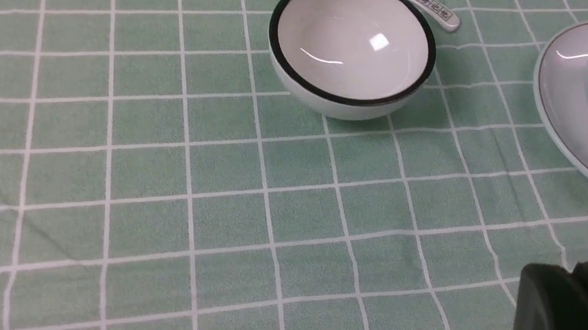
[INFO] relative depth point [366, 26] wrt point [378, 284] (mm): 64
[INFO] relative depth point [399, 8] wrt point [151, 299] (mm): 72
[INFO] depth at point [525, 131] (mm): 430
[INFO] dist point [399, 8] to point [366, 26] (mm): 27
[INFO] camera depth of point [440, 71] (mm): 450
[INFO] depth of point [358, 50] (mm): 418
[INFO] point [151, 299] → point [525, 131] length (mm): 288
